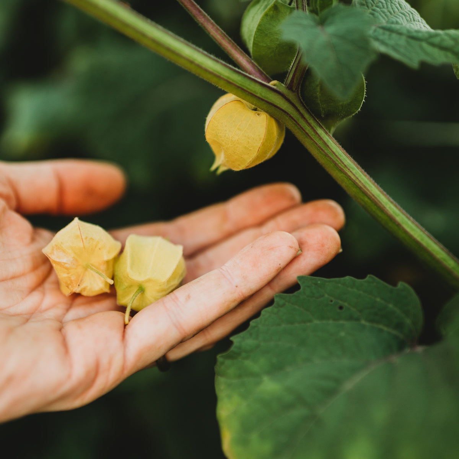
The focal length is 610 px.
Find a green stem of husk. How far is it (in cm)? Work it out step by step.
Location: (131, 302)
Opposite edges: (124, 323), (140, 285)
Size in pixels = sqrt((140 - 124)**2 + (323 - 285)**2) = 41 px
Real size ~ 1.7 cm
Depth = focal length * real size / size in pixels = 610 * 1.7 / 41 = 25.3 cm
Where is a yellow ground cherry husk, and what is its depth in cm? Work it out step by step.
Location: (147, 271)
Opposite edges: (121, 305), (170, 242)
Size in pixels = sqrt((170 - 121)**2 + (305 - 242)**2) = 80 px
Real size ~ 3.4 cm
Depth = focal length * real size / size in pixels = 610 * 3.4 / 80 = 25.9 cm
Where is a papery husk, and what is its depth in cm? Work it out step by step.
Location: (241, 134)
Opposite edges: (206, 118), (277, 150)
Size in pixels = sqrt((277 - 206)**2 + (150 - 118)**2) = 78 px
Real size ~ 3.1 cm
Depth = focal length * real size / size in pixels = 610 * 3.1 / 78 = 24.2 cm
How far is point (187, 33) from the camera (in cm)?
36.5
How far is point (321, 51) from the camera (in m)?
0.200
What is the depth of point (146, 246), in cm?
26.8
